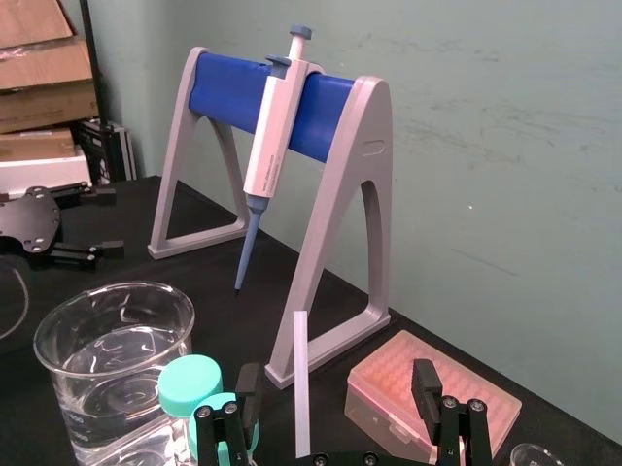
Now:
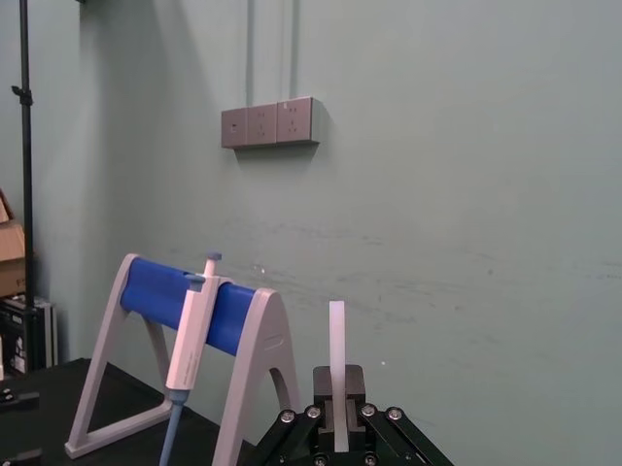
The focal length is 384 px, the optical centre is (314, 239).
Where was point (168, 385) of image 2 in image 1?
[246, 191]
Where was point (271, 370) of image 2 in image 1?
[364, 184]
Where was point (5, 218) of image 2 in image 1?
[68, 33]
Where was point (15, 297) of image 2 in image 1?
[91, 120]
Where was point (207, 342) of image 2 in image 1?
[289, 146]
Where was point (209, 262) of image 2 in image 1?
[295, 41]
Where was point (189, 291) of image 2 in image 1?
[270, 78]
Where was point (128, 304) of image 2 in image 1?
[197, 107]
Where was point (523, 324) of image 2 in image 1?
out of view
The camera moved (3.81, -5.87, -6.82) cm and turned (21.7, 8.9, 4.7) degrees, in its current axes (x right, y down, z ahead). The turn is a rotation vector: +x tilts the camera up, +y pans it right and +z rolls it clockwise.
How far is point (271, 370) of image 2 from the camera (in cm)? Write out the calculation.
Same point in image 1: (364, 184)
Lens distortion: small
Without the rotation = (364, 184) rotated by (-21.7, -8.9, -4.7) degrees = (305, 330)
Disparity in y = 330 - 370 = -40 px
Pixels from centre = 330 - 239 = 91 px
Depth = (focal length * move down - pixels from centre * move ahead) / disparity = (384 * (-5.87) - 91 * (-6.82)) / (-40) = (-2254.08 - (-620.62)) / (-40) = -1633.46 / (-40) = 40.8 cm
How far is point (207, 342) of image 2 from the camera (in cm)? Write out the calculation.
Same point in image 1: (289, 146)
Lens distortion: small
Without the rotation = (289, 146) rotated by (-21.7, -8.9, -4.7) degrees = (227, 298)
Disparity in y = 298 - 342 = -44 px
Pixels from centre = 298 - 239 = 59 px
Depth = (focal length * move down - pixels from centre * move ahead) / disparity = (384 * (-5.87) - 59 * (-6.82)) / (-44) = (-2254.08 - (-402.38)) / (-44) = -1851.7 / (-44) = 42.1 cm
